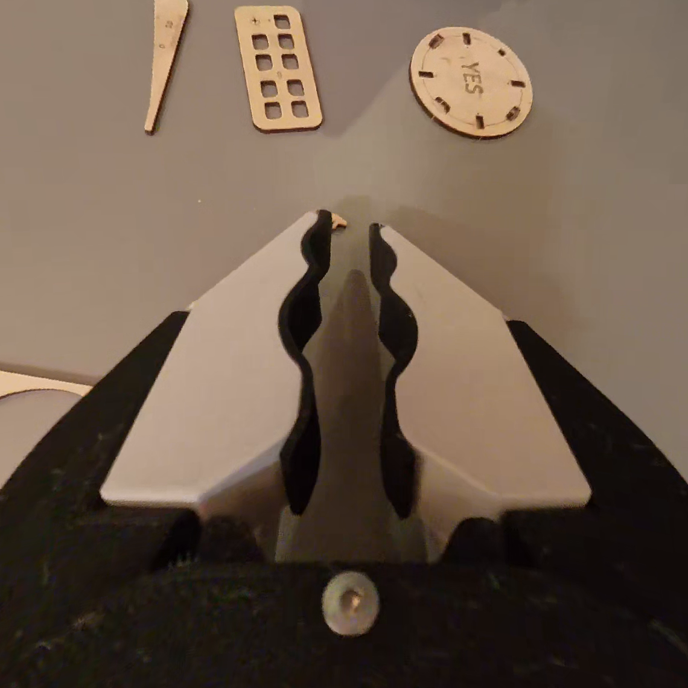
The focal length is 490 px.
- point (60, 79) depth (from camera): 15.5 cm.
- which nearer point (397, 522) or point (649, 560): Point (649, 560).
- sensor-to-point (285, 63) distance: 17.1 cm.
